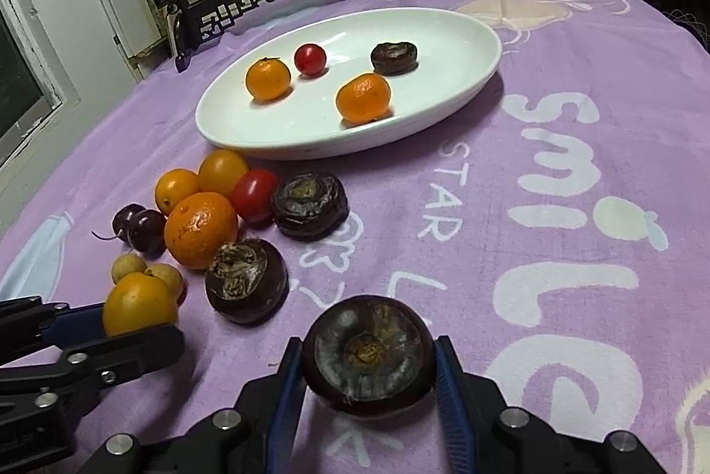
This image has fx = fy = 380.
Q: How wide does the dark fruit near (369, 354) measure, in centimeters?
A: roughly 4.0 cm
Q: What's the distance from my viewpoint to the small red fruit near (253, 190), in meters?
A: 0.202 m.
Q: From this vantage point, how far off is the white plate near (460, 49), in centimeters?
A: Depth: 28.6 cm.
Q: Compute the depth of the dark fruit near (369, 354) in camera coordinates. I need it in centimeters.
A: Estimated at 10.8 cm.
